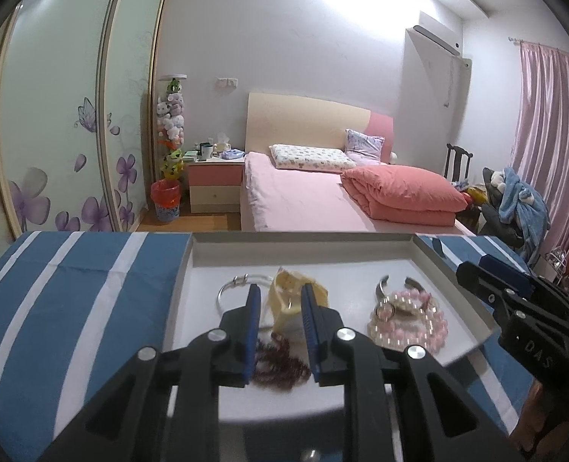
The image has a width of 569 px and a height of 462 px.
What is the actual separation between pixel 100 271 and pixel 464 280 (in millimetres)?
355

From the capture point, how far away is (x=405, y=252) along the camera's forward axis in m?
0.319

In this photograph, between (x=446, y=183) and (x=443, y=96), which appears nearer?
(x=446, y=183)

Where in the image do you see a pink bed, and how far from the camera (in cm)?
(320, 199), 125.2 cm

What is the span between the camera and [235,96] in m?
1.704

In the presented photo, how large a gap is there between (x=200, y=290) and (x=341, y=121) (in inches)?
82.07

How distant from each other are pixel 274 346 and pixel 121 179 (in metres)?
1.587

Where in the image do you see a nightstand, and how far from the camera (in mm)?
(214,184), 1734 mm

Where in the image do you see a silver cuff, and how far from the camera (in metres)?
(382,287), 0.252 metres

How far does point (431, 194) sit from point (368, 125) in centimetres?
120.9

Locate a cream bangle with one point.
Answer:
(288, 304)

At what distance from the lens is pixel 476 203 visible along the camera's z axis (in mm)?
1639

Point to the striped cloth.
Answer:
(73, 302)

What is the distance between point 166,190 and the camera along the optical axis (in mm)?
1572

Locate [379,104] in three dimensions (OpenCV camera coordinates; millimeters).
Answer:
(947, -1251, 1928)

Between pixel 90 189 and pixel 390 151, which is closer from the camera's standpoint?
pixel 90 189

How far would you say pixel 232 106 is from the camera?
1.746m

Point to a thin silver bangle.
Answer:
(231, 288)

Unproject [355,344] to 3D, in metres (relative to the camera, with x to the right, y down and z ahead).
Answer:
(0.024, 0.038, 0.070)

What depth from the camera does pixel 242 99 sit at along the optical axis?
1729mm

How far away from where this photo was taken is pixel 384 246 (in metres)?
0.310

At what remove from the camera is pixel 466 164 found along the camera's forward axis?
6.492 ft

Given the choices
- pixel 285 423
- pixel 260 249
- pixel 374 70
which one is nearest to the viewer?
pixel 285 423
